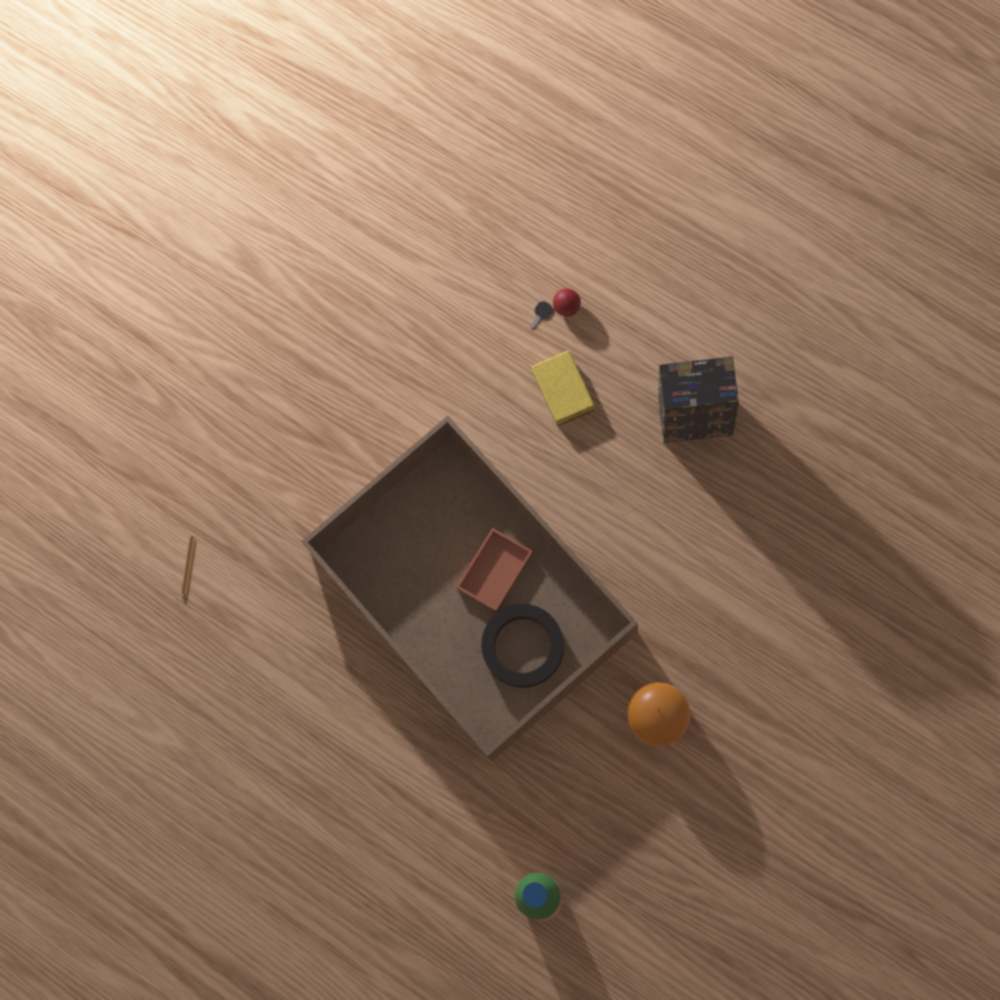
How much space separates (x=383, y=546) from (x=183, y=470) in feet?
1.00

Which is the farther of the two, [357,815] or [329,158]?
[329,158]

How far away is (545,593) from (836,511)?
407 millimetres

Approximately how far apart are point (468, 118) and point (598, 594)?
726mm

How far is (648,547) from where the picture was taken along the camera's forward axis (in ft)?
8.24

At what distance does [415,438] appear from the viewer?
257.3 cm

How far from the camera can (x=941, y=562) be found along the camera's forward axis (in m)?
2.48

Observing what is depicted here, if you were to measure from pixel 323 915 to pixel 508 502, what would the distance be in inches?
23.69

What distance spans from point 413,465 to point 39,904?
2.516 ft

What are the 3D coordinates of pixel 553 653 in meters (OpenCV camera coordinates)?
(0.071, 0.203, 2.461)

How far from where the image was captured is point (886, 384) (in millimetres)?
2541

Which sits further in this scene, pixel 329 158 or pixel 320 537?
pixel 329 158

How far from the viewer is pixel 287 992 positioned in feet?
7.91

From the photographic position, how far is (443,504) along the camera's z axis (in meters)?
2.54

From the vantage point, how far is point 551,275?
2.61m

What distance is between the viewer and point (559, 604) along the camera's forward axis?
98.42 inches

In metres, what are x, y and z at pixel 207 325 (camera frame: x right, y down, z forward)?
(-0.415, -0.248, 2.636)

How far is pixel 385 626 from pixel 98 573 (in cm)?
40.8

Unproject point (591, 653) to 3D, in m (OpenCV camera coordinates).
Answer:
(0.122, 0.205, 2.481)

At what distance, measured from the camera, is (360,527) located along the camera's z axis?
254.6cm
